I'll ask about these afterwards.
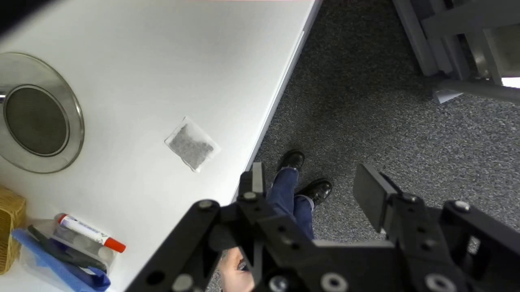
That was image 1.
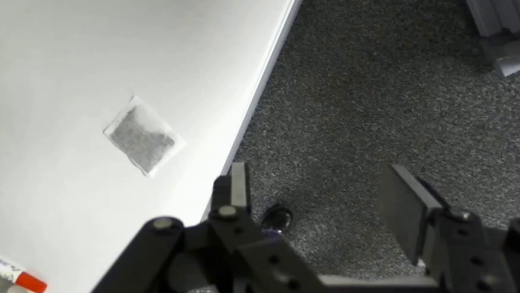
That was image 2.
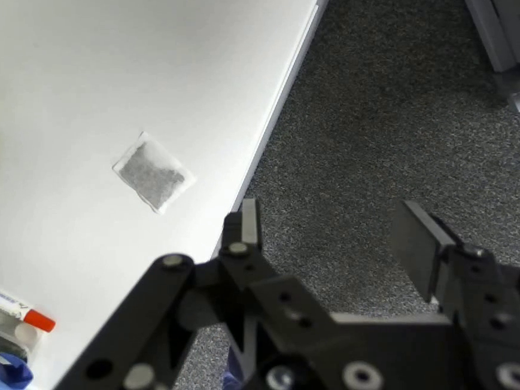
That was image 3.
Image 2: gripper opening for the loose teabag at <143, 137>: 0.077 m
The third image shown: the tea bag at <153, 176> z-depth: 0.495 m
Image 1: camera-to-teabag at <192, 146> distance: 0.495 m
